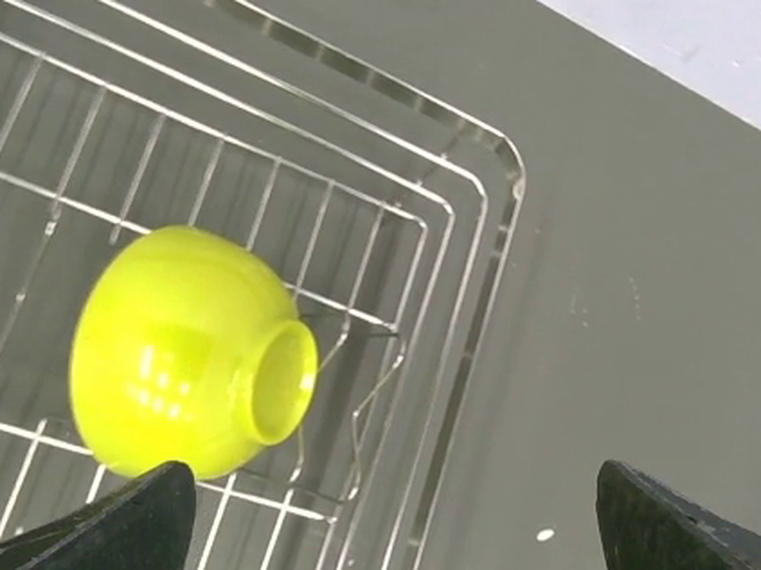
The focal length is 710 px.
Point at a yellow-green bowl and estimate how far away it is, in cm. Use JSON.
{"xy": [188, 376], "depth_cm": 26.6}
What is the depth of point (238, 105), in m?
0.38
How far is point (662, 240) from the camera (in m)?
0.48
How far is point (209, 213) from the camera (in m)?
0.38
